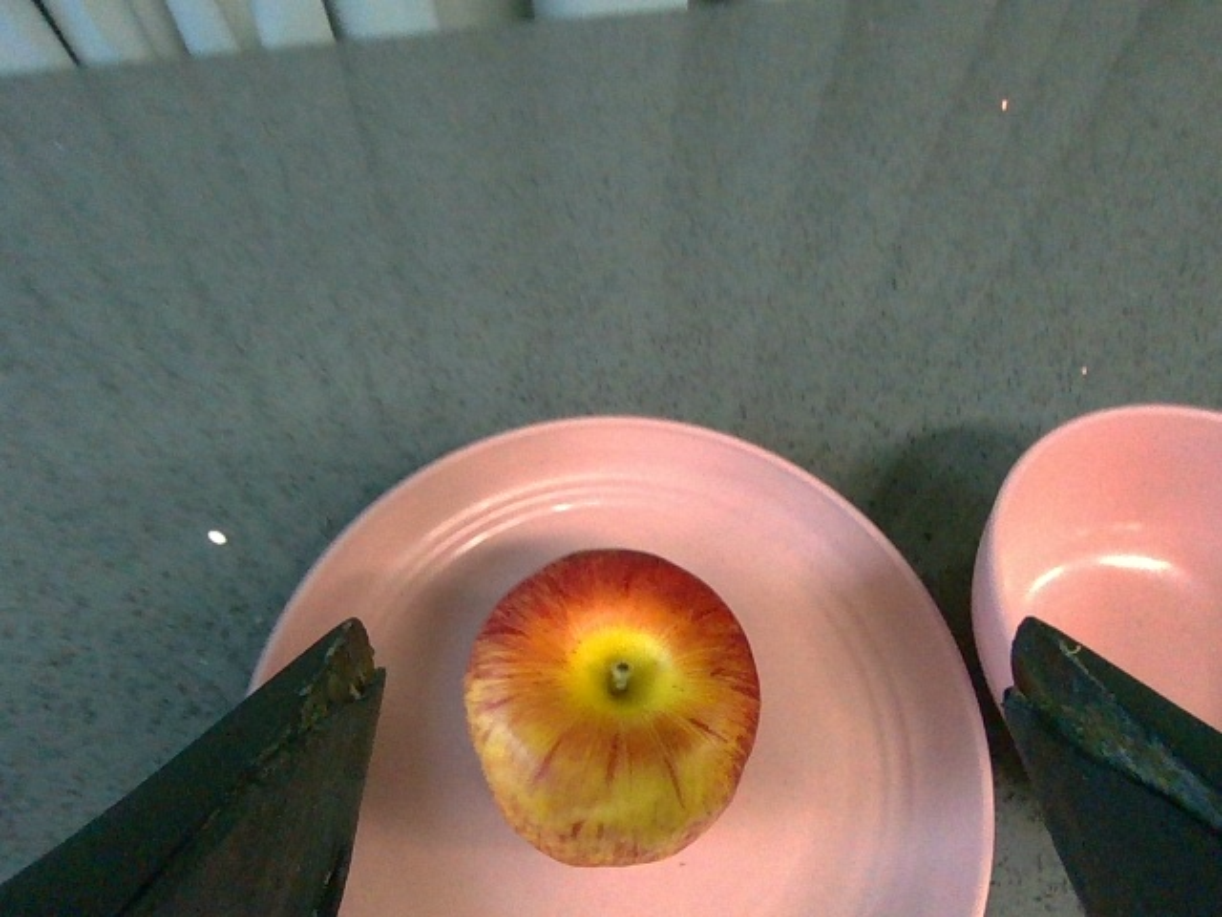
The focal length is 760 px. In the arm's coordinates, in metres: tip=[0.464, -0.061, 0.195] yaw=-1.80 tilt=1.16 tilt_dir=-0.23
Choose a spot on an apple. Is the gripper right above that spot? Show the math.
Apple: pixel (613, 682)
Where the gripper would land: (644, 769)
Offset right in the image ≈ -0.006 m
Offset up in the image ≈ 0.018 m
Image right, in the arm's axes = (cos(yaw), sin(yaw)) = (cos(-1.80), sin(-1.80)) = (-0.227, -0.974)
Image up, in the arm's axes = (-sin(yaw), cos(yaw)) = (0.974, -0.227)
Move = offset right * image right + offset up * image up = -0.006 * (-0.227, -0.974) + 0.018 * (0.974, -0.227) = (0.019, 0.002) m
Goal = tip + move = (0.464, -0.061) + (0.019, 0.002) = (0.483, -0.059) m
Length of the move = sqrt(0.019^2 + 0.002^2) = 0.019 m
Lined up (within 0.02 m)? 0.019 < 0.02, so yes
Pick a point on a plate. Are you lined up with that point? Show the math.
Plate: pixel (860, 816)
Where the gripper would land: (644, 769)
Offset right in the image ≈ 0.064 m
Offset up in the image ≈ 0.004 m
Image right, in the arm's axes = (cos(yaw), sin(yaw)) = (cos(-1.80), sin(-1.80)) = (-0.227, -0.974)
Image up, in the arm's axes = (-sin(yaw), cos(yaw)) = (0.974, -0.227)
Move = offset right * image right + offset up * image up = 0.064 * (-0.227, -0.974) + 0.004 * (0.974, -0.227) = (-0.011, -0.063) m
Goal = tip + move = (0.464, -0.061) + (-0.011, -0.063) = (0.453, -0.124) m
Length of the move = sqrt((-0.011)^2 + (-0.063)^2) = 0.064 m
Lined up (within 0.02 m)? 0.064 >= 0.02, so no
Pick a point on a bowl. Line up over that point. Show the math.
Bowl: pixel (1100, 545)
Where the gripper would land: (644, 769)
Offset right in the image ≈ 0.162 m
Offset up in the image ≈ 0.090 m
Image right, in the arm's axes = (cos(yaw), sin(yaw)) = (cos(-1.80), sin(-1.80)) = (-0.227, -0.974)
Image up, in the arm's axes = (-sin(yaw), cos(yaw)) = (0.974, -0.227)
Move = offset right * image right + offset up * image up = 0.162 * (-0.227, -0.974) + 0.090 * (0.974, -0.227) = (0.051, -0.178) m
Goal = tip + move = (0.464, -0.061) + (0.051, -0.178) = (0.515, -0.239) m
Length of the move = sqrt(0.051^2 + (-0.178)^2) = 0.185 m
Lined up before the move (within 0.02 m)? 0.185 >= 0.02, so no
